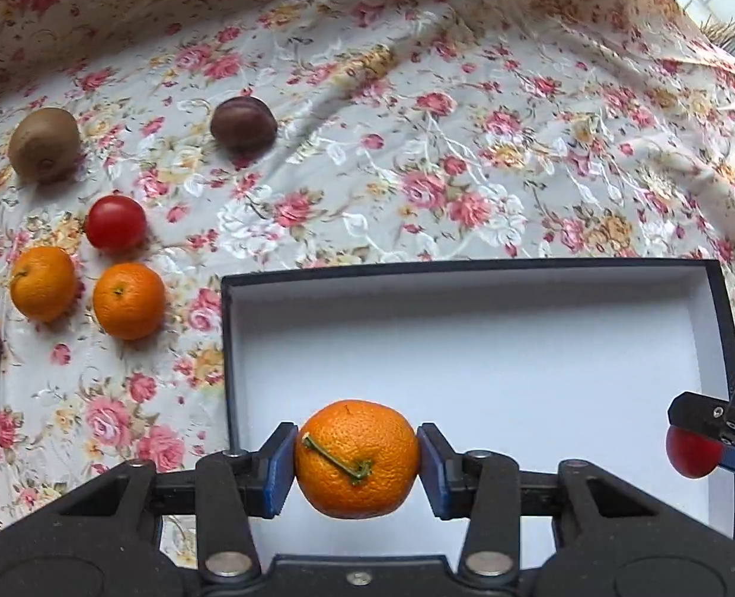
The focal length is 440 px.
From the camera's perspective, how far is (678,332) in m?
0.268

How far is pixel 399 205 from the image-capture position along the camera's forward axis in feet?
0.865

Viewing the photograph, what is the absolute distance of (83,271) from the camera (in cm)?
22.4

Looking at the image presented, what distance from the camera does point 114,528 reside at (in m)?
0.059

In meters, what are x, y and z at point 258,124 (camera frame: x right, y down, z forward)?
(-0.064, -0.105, 0.244)

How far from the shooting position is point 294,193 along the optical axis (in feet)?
0.843

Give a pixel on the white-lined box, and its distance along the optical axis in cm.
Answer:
[475,347], 24.1 cm

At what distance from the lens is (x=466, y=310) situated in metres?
0.246

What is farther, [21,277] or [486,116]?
[486,116]

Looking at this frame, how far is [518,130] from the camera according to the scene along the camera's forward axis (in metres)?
0.299

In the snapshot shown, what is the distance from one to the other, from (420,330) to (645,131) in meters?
0.297

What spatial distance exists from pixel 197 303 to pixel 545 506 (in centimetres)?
20.0

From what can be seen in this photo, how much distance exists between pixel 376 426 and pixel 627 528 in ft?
0.265

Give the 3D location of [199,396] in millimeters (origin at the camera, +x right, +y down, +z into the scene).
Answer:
(-88, 50, 215)

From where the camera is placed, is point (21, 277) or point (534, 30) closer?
point (21, 277)

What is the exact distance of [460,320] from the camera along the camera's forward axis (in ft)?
0.800

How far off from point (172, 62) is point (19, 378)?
0.246m

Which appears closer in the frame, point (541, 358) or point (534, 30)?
point (541, 358)
